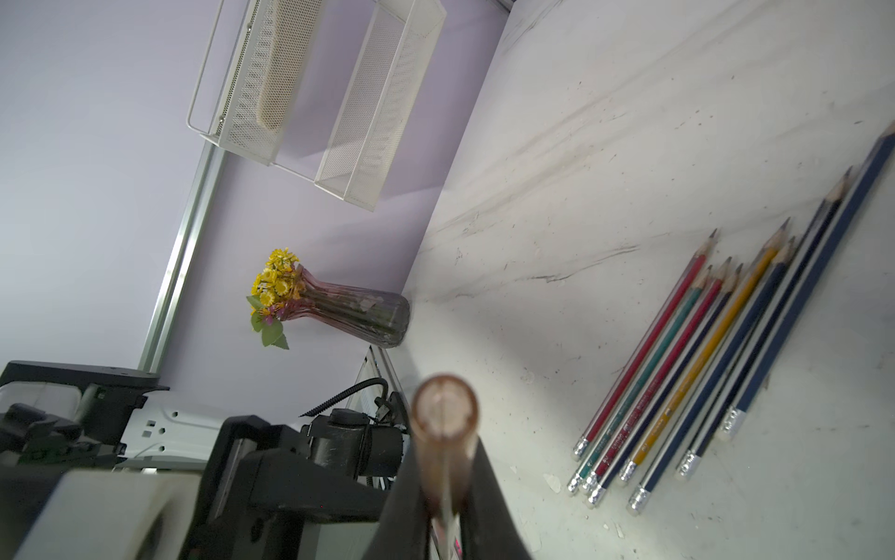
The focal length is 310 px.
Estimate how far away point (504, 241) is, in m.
0.42
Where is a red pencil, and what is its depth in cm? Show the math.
Location: (700, 255)
Endpoints: (575, 458), (717, 230)
Apparent size = sqrt((717 - 575)^2 + (458 - 230)^2) = 269 px
True size ≈ 18.8 cm
Depth = focal length * true size / apparent size = 310 * 18.8 / 269 = 21.7 cm
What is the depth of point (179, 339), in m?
0.59
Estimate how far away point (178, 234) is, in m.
0.54
